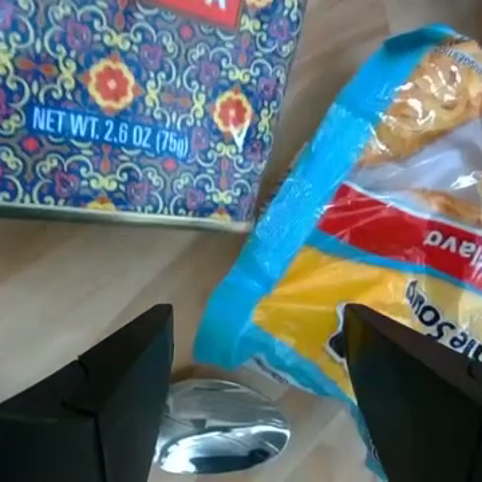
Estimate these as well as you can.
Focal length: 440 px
What's the straight-line gap from fingertip to the snack packet near column 439, row 221 in inches? 2 inches
If I'm looking through this camera, how far away is the shiny metal spoon in inches? 6 inches
In a straight line, how far is the patterned tin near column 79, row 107 from the fingertips in inches? 3 inches
Alignment to the shiny metal spoon, two components please: lateral and vertical. [inches] 0 inches to the left, 2 inches down
